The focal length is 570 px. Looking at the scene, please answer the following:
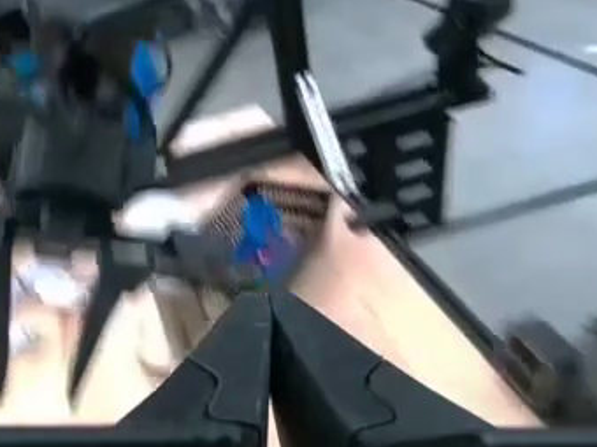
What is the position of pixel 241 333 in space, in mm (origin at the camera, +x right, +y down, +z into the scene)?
(-9, 16, 83)

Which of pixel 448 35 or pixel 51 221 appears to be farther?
pixel 448 35

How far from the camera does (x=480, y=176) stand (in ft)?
7.299

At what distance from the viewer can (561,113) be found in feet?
8.435

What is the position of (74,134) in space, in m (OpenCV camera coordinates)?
(-0.110, -0.044, 0.267)

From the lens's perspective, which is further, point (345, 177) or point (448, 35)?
point (448, 35)

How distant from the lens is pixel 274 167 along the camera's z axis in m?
0.756

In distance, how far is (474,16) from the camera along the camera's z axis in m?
0.760

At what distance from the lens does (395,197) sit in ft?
2.779

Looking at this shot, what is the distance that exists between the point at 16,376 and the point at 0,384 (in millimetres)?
268

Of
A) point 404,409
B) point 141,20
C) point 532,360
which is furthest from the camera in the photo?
point 532,360

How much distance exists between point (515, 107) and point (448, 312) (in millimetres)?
2367

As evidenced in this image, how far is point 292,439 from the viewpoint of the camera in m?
0.085

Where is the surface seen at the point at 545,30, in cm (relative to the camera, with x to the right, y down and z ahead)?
(135.5, -107.8, 337.7)

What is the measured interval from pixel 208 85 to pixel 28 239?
0.436 m

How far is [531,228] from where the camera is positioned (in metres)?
1.941

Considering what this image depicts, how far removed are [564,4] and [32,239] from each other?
13.298 ft

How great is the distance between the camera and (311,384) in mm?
72

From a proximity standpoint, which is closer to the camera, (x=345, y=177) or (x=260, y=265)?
(x=260, y=265)

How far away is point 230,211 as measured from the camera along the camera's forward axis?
60.1cm

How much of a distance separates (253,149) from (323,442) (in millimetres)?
712

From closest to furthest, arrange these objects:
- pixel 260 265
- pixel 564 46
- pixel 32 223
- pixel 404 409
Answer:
pixel 404 409, pixel 32 223, pixel 260 265, pixel 564 46

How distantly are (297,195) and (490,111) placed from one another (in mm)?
2255
